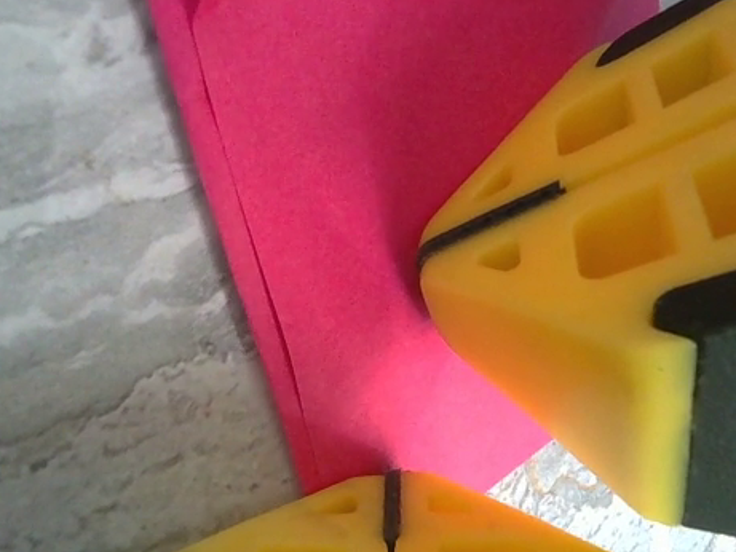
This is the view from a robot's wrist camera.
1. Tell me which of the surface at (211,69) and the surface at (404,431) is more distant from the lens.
the surface at (404,431)
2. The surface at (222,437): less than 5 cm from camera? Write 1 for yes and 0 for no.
0
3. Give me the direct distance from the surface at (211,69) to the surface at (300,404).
approximately 4.2 cm
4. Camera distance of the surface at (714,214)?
approximately 6.3 cm
